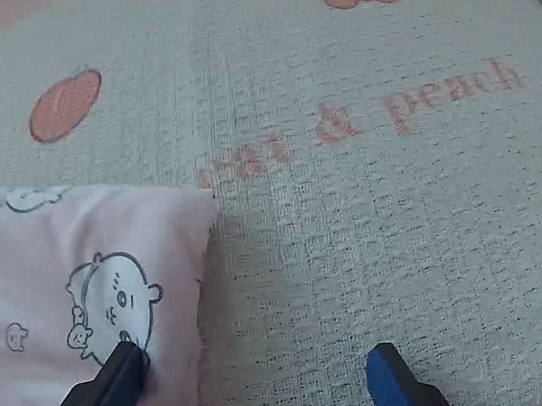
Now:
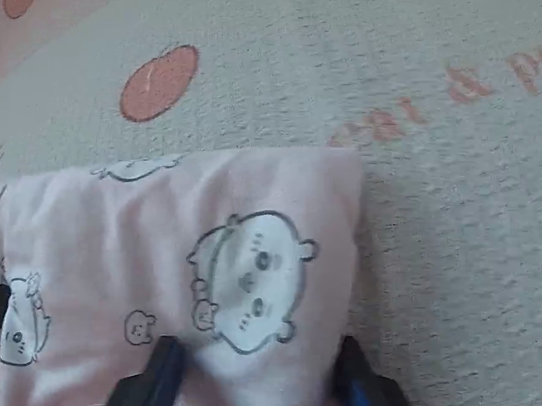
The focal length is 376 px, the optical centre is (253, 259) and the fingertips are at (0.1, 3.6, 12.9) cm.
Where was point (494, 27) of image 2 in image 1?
[380, 65]
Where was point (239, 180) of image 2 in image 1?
[105, 220]
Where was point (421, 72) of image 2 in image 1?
[294, 111]
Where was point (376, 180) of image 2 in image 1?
[233, 215]
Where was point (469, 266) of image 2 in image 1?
[316, 295]
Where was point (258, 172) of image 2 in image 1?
[121, 214]
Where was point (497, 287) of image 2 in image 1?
[343, 315]
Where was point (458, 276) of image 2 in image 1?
[305, 304]
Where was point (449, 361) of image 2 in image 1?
[298, 379]
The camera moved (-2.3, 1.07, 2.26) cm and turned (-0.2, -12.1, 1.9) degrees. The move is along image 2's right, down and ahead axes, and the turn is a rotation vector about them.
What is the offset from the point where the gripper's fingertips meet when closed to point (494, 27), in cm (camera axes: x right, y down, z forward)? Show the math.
In image 1: (380, 65)
Lens distortion: too large to triangulate
Depth ≈ 13.2 cm
Right of the camera ≈ 12.2 cm
Down from the camera ≈ -11.7 cm
From the fingertips = (right, down, depth) - fingertips = (12.2, -11.7, 13.2) - (0.1, 3.6, 12.9) = (12.1, -15.3, 0.3) cm
Is that point where the fingertips would close? no
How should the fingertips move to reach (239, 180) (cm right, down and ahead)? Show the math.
In image 1: (105, 220)
Lens distortion: too large to triangulate
Depth ≈ 12.0 cm
Right of the camera = (x - centre x) * depth / focal length = (239 - 253) * 12.0 / 376 = -0.4 cm
Down from the camera = (y - centre y) * depth / focal length = (180 - 259) * 12.0 / 376 = -2.5 cm
From the fingertips = (right, down, depth) - fingertips = (-0.4, -2.5, 12.0) - (0.1, 3.6, 12.9) = (-0.5, -6.1, -0.9) cm
Is that point where the fingertips would close? no
